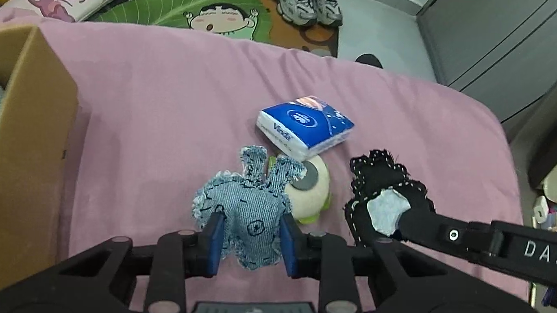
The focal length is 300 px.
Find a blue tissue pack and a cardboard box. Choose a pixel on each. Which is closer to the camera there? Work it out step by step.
Blue tissue pack: at (305, 127), depth ≈ 21.7 cm
Cardboard box: at (29, 138), depth ≈ 14.0 cm
Compare the depths: 14.0 < 21.7
Closer: cardboard box
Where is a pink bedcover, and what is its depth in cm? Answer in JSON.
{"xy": [159, 105], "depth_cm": 24.3}
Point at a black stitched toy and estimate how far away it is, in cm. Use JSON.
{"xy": [384, 198], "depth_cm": 16.2}
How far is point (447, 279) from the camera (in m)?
0.063
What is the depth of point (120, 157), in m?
0.220
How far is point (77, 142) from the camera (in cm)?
21.5
